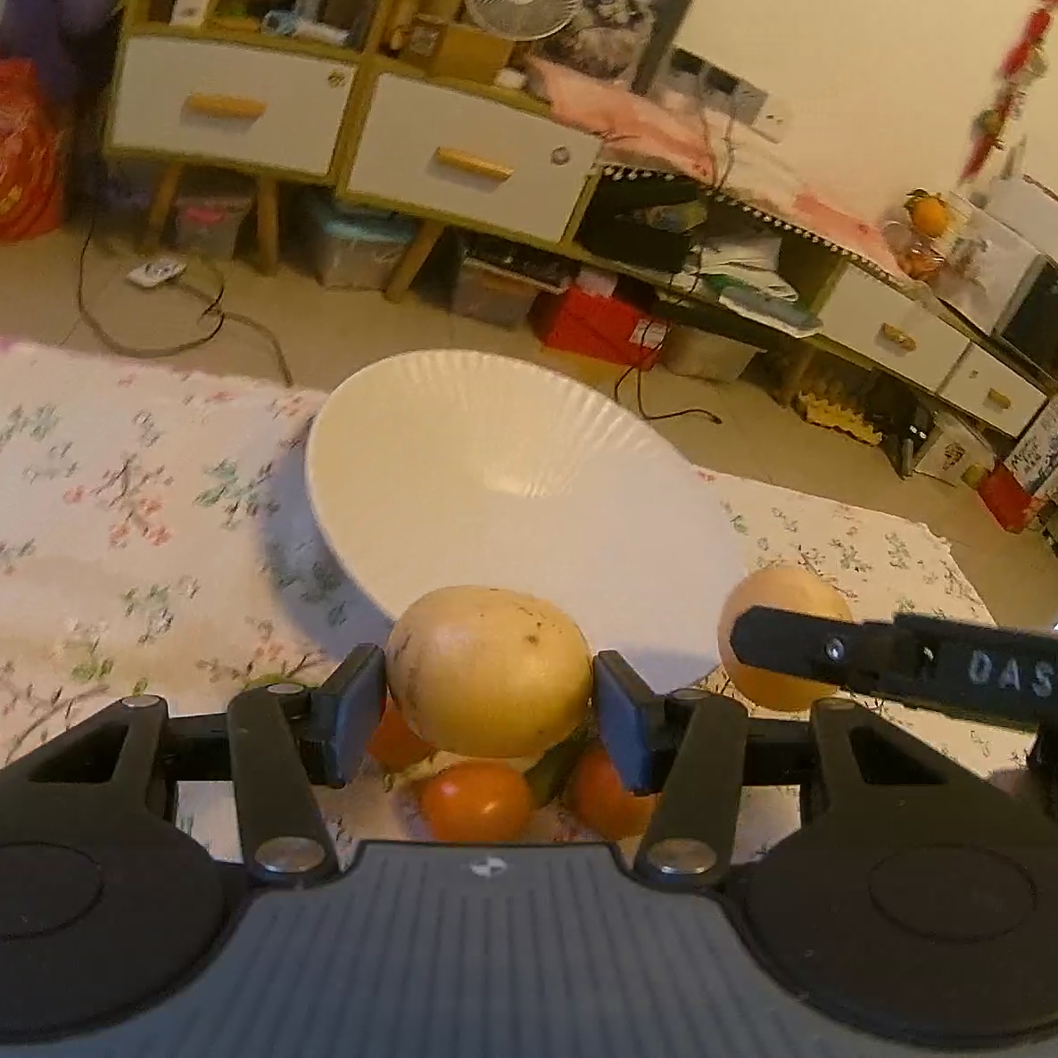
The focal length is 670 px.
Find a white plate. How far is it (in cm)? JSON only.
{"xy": [450, 467], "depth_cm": 32.9}
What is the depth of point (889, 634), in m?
0.128
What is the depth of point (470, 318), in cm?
116.6
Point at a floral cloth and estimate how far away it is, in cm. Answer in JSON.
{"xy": [49, 536], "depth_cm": 22.6}
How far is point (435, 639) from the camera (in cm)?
13.9
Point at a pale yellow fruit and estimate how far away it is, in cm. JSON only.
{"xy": [490, 673], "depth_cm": 13.3}
